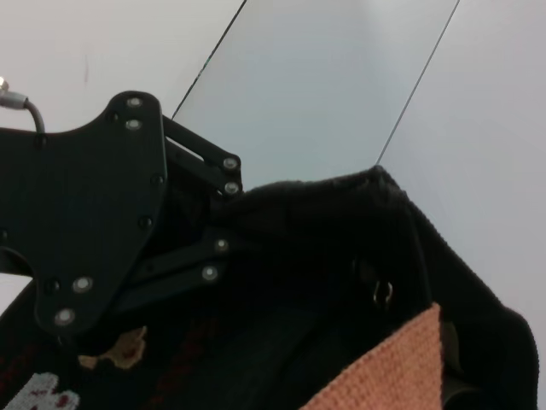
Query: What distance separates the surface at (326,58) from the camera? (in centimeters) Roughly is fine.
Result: The camera is 72 cm from the surface at (326,58).
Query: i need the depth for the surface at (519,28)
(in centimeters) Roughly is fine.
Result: I'd estimate 60 cm.
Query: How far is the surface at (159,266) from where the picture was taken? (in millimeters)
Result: Somewhere near 136 mm.
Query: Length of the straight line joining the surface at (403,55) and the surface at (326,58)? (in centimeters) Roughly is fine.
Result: 11 cm or so.
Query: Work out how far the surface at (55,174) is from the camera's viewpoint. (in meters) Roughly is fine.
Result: Roughly 0.15 m from the viewpoint.
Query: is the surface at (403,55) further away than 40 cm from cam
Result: yes
